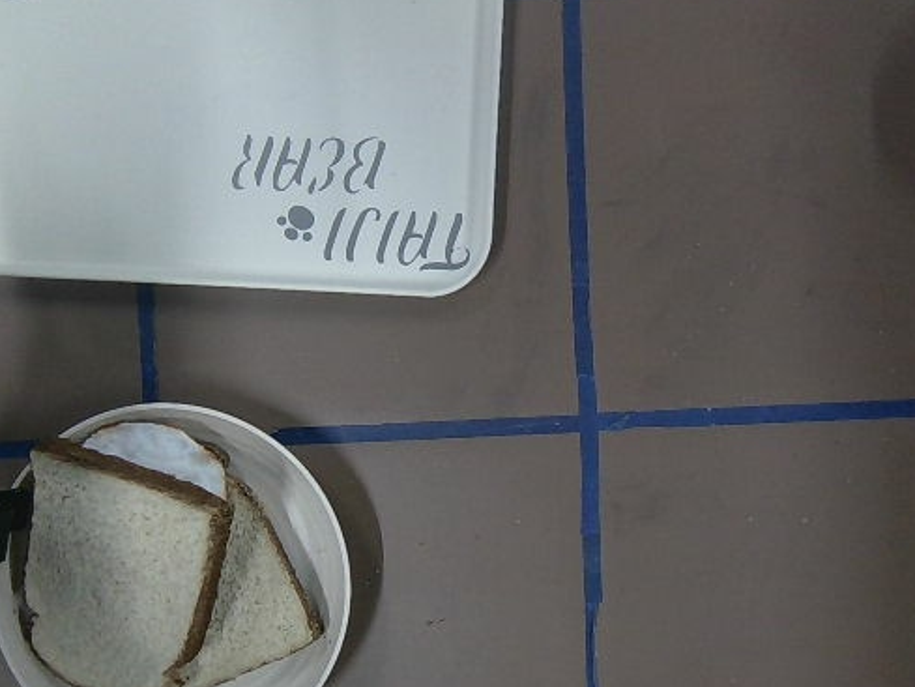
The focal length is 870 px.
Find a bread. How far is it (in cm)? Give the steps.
Position in the image: (126, 540)
Endpoints: (28, 557), (214, 598)
Size in pixels = √((214 - 28)² + (598 - 557)²) = 190 px
Actual size ≈ 10.4 cm
Depth = focal length · actual size / size in pixels = 870 · 10.4 / 190 = 47.6 cm
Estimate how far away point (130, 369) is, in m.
0.488
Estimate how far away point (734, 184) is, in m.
0.470
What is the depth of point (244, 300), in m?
0.482
